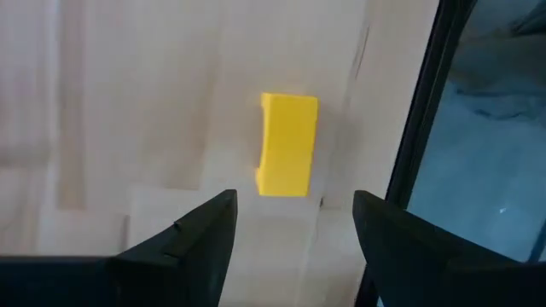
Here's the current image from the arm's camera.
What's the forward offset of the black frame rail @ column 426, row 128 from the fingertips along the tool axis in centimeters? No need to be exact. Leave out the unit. 11
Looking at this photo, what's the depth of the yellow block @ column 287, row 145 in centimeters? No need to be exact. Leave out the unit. 17
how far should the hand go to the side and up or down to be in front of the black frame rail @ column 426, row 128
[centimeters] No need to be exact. right 11, up 0
